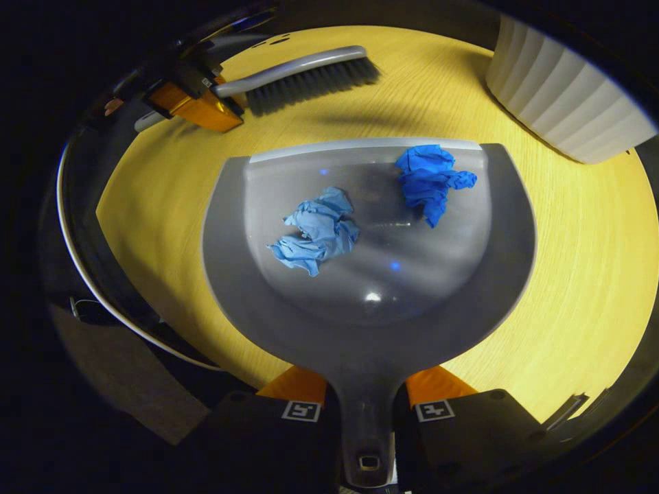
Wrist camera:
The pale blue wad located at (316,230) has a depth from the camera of 153 mm.
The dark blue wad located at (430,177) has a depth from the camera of 136 mm.
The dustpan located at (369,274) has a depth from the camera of 147 mm.
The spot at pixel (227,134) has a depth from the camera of 208 mm.
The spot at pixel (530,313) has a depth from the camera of 112 mm.
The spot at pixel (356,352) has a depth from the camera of 115 mm.
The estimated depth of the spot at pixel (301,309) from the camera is 155 mm.
